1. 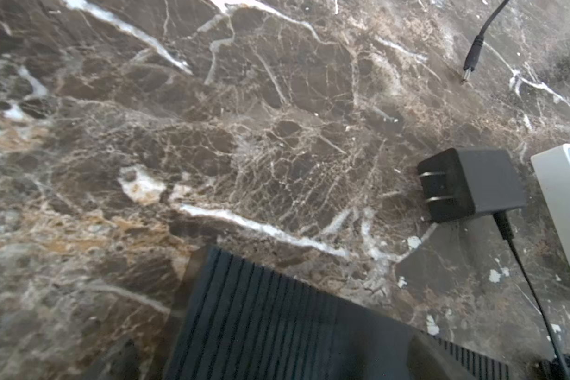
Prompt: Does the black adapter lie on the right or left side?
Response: right

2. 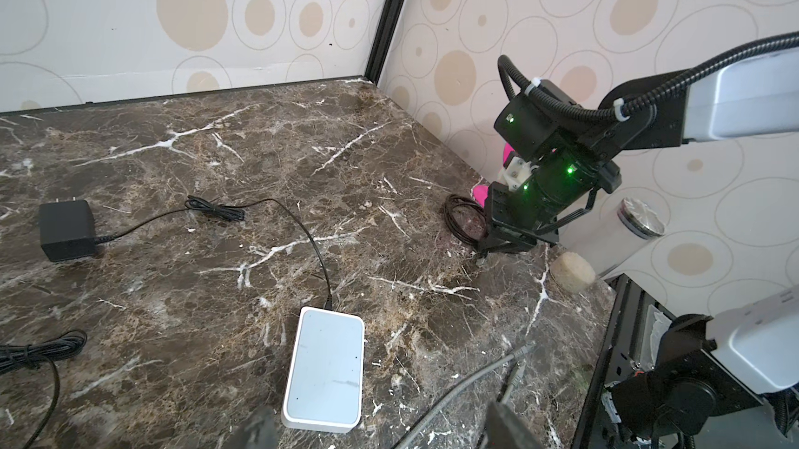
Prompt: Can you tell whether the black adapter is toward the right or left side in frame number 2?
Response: left

